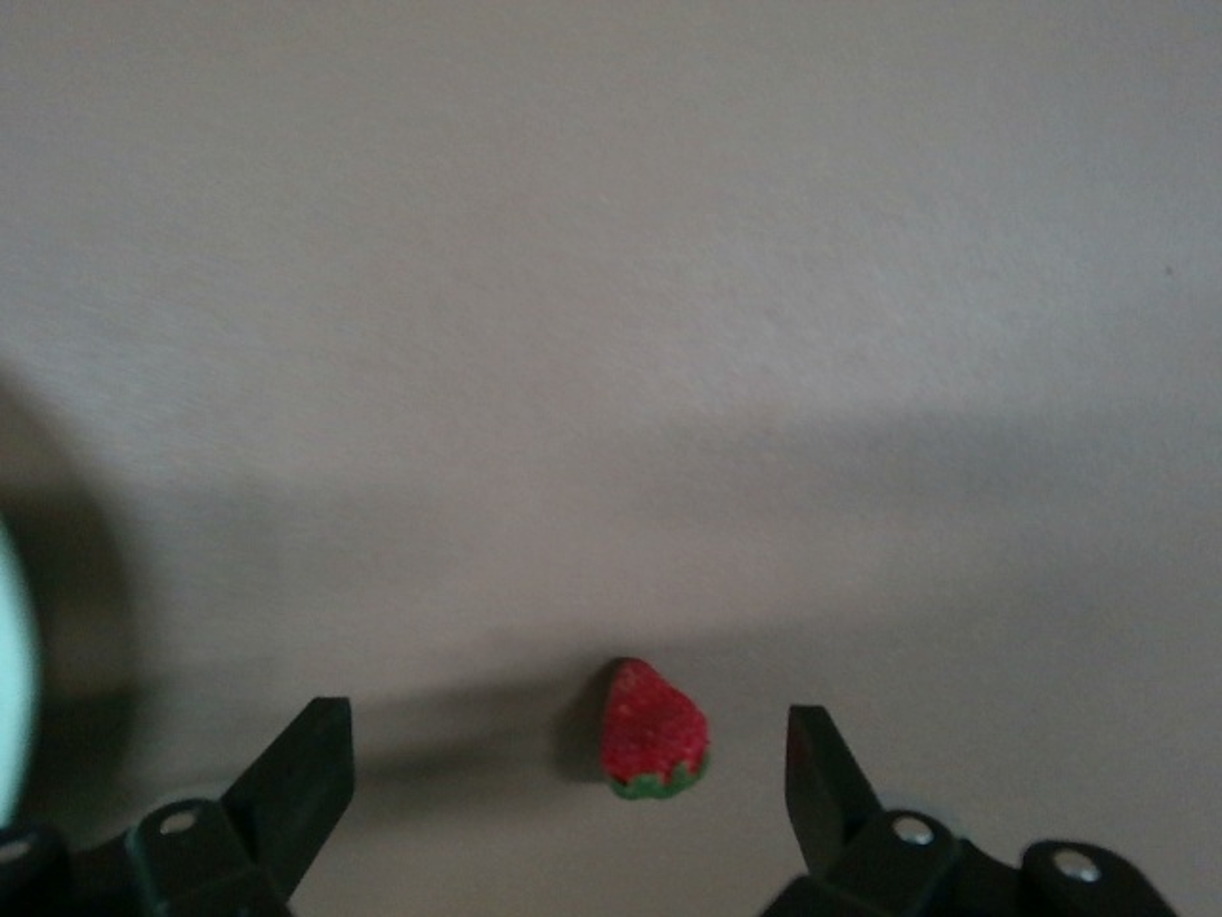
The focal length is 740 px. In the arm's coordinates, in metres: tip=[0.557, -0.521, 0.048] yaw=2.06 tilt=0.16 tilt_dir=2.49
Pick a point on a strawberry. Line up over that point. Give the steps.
Strawberry: pixel (655, 734)
Going straight down, the gripper lands at: (556, 677)
Gap right in the picture: about 0.024 m
Gap up in the picture: about -0.008 m
Picture right, in the arm's axes = (cos(yaw), sin(yaw)) = (cos(2.06), sin(2.06)) = (-0.470, 0.883)
Picture up, in the arm's axes = (-sin(yaw), cos(yaw)) = (-0.883, -0.470)
Move = gap right * picture right + gap up * picture up = 0.024 * (-0.470, 0.883) + (-0.008) * (-0.883, -0.470) = (-0.004, 0.025) m
New position = tip + move = (0.557, -0.521) + (-0.004, 0.025) = (0.553, -0.496) m
Distance to move = sqrt((-0.004)^2 + 0.025^2) = 0.025 m
Lined up already (within 0.02 m)? 0.025 >= 0.02, so no
